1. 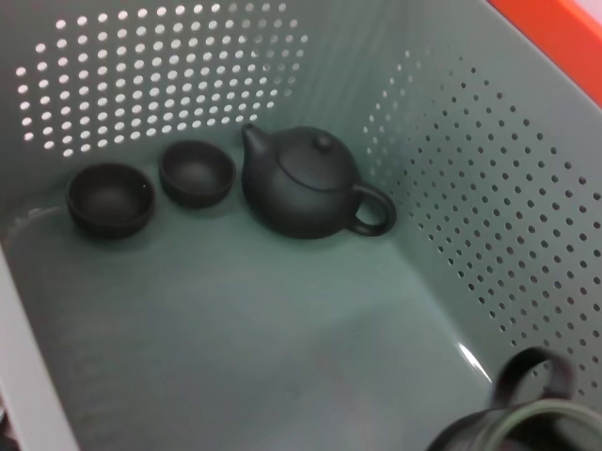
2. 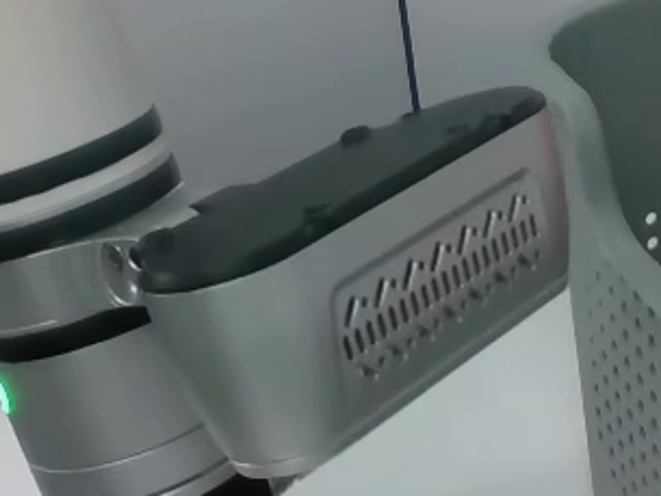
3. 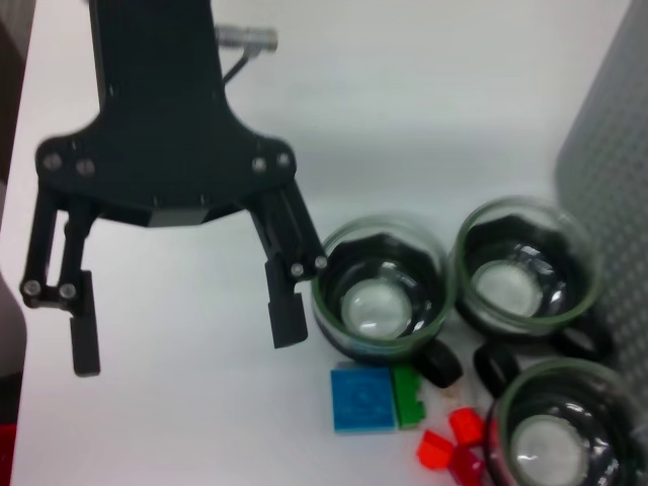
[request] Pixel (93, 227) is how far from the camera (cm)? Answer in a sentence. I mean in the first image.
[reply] The distance from the camera to pixel (93, 227) is 33.2 cm.
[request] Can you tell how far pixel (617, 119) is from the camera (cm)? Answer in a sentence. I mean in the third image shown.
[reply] Judging by eye, pixel (617, 119) is 30.4 cm from the camera.
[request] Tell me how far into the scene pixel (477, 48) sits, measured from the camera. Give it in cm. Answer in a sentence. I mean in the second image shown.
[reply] Relative to the camera, pixel (477, 48) sits at a depth of 91.8 cm.
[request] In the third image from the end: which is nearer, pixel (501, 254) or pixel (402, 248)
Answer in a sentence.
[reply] Of pixel (501, 254) and pixel (402, 248), the one in front from the camera's view is pixel (501, 254).
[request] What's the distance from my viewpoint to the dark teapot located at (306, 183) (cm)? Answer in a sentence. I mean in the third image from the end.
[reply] Seen from the camera, the dark teapot located at (306, 183) lies at a depth of 35.7 cm.
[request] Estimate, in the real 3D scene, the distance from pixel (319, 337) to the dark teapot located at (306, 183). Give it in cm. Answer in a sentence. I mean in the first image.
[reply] From pixel (319, 337) to the dark teapot located at (306, 183) it is 9.6 cm.
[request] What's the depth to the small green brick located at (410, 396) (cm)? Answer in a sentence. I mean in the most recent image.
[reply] The small green brick located at (410, 396) is at a depth of 32.4 cm.
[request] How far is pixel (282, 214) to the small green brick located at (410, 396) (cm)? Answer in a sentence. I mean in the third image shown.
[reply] Pixel (282, 214) and the small green brick located at (410, 396) are 15.9 cm apart.
